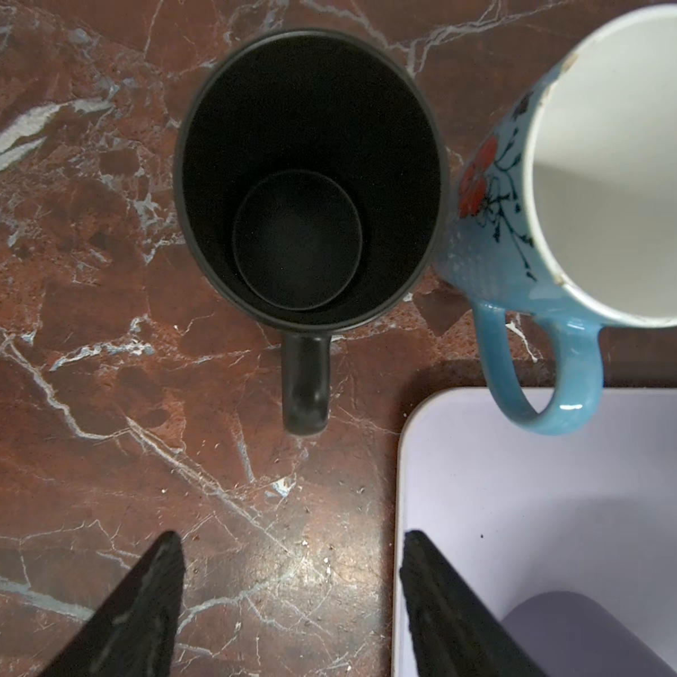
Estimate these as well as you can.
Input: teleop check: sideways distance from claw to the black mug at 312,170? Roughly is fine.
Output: right 12 mm
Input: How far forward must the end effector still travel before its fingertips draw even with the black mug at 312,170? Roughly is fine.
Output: 149 mm
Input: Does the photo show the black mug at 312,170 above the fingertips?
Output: yes
